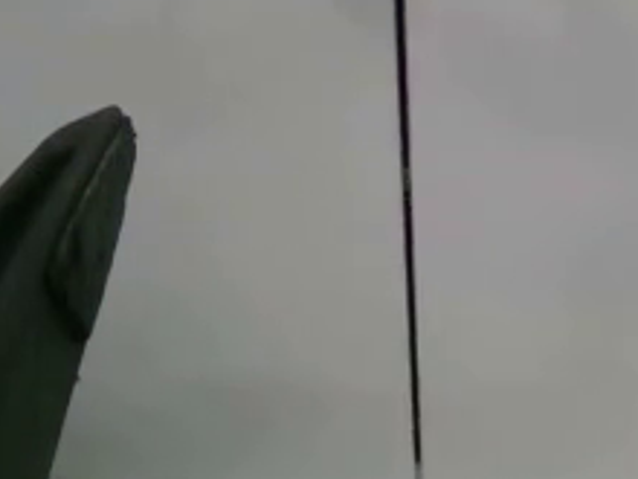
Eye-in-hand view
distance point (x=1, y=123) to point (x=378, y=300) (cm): 18
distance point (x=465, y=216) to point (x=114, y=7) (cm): 17
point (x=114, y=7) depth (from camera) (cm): 34
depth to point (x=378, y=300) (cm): 46
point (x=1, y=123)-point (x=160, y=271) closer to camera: point (x=1, y=123)
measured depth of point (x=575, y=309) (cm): 45
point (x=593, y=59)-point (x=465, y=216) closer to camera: point (x=593, y=59)
